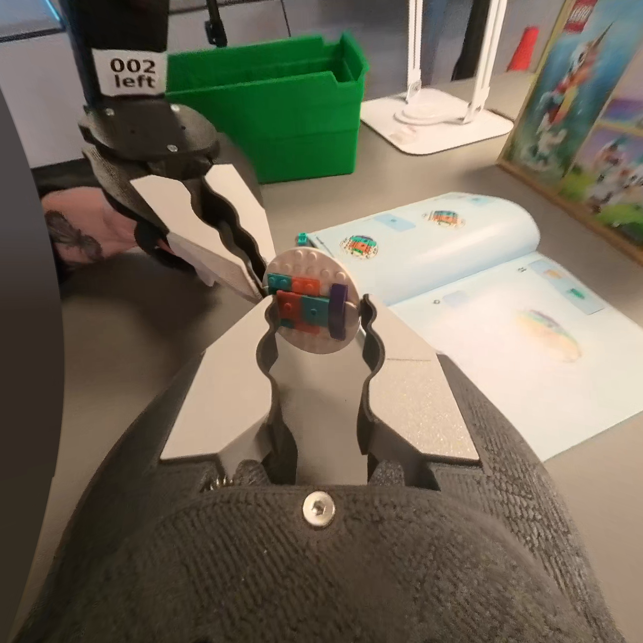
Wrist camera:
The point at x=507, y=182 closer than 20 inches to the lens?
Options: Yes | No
Yes

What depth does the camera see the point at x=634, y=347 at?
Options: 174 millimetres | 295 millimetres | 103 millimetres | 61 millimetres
174 millimetres

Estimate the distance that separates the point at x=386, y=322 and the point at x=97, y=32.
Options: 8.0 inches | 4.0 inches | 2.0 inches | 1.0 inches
8.0 inches

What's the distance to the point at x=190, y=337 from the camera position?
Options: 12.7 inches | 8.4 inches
8.4 inches

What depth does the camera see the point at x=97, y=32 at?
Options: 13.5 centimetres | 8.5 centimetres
13.5 centimetres

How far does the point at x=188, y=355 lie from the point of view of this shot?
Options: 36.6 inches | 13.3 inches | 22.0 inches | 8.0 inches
8.0 inches

